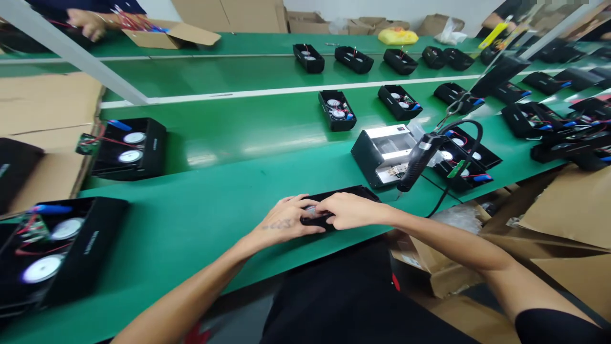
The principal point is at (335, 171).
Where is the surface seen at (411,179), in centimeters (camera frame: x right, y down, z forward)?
(18.6, 2.6, 36.8)

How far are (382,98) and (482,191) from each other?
62.3cm

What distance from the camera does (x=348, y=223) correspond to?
24.8 centimetres

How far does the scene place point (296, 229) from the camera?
0.267 meters

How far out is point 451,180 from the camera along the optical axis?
1.714 ft

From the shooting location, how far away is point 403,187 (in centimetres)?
38.3

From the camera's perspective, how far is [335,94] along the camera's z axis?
0.587m

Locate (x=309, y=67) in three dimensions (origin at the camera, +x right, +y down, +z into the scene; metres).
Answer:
(-0.127, -0.667, 0.727)

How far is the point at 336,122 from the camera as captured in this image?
541mm

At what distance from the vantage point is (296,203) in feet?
1.026

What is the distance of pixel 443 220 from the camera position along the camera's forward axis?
823 mm

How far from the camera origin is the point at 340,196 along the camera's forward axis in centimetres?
28.5

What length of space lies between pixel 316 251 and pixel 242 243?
179 mm

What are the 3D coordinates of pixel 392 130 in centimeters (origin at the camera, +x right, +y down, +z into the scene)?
(14.8, -14.1, 39.0)

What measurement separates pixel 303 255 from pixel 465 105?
1.036m

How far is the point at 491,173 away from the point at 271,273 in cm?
83.0
